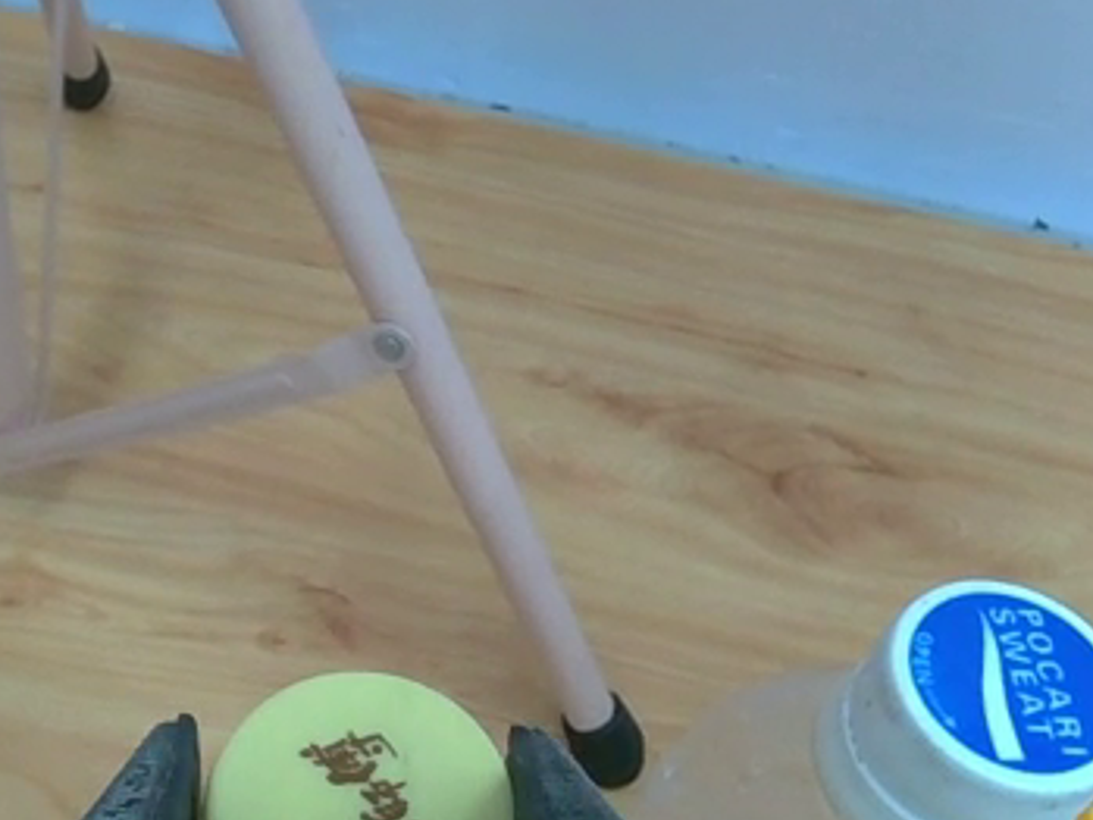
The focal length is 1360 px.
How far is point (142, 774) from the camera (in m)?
0.127
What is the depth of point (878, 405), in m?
0.469
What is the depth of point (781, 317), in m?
0.487
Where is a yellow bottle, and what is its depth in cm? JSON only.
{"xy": [355, 793], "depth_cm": 12.5}
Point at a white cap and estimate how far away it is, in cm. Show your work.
Pixel: (981, 715)
Endpoints: (877, 653), (1079, 812)
Size in the image = sqrt((1079 - 877)**2 + (812 - 653)**2) = 257 px
Real size ~ 2.8 cm
Depth = focal length * real size / size in the image = 1360 * 2.8 / 257 = 14.8 cm
